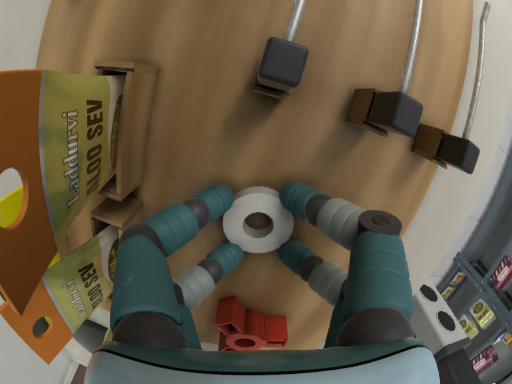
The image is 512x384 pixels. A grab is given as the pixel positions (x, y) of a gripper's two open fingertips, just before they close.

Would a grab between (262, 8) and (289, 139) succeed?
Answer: No

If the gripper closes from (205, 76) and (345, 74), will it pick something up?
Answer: Yes

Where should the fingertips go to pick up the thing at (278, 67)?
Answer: [[235, 65], [316, 81]]

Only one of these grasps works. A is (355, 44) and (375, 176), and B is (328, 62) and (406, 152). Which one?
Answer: B

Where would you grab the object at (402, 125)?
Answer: [[317, 77], [412, 142]]

